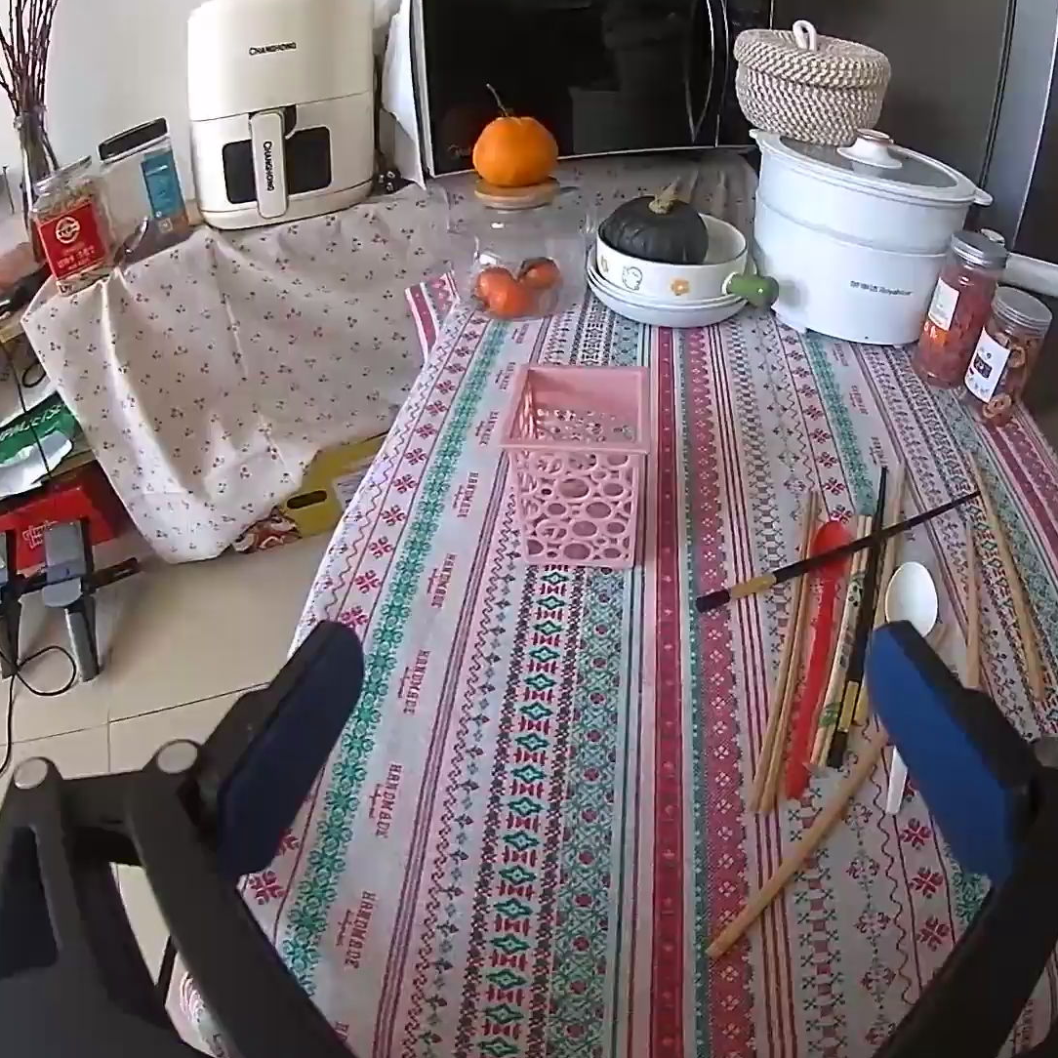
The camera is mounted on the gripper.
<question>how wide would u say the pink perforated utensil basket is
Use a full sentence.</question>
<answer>A grasp on the pink perforated utensil basket requires a jaw opening of about 6.9 centimeters.</answer>
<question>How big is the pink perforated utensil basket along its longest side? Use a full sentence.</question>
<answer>Based on the photo, the length of the pink perforated utensil basket is estimated at 11.7 centimeters.</answer>
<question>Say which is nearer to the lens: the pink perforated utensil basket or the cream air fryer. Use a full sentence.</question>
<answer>In the depth comparison of the pink perforated utensil basket and the cream air fryer, the closer one is the pink perforated utensil basket.</answer>
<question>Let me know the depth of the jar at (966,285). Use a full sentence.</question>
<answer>From the viewpoint of this photo, the jar at (966,285) is 45.0 centimeters away.</answer>
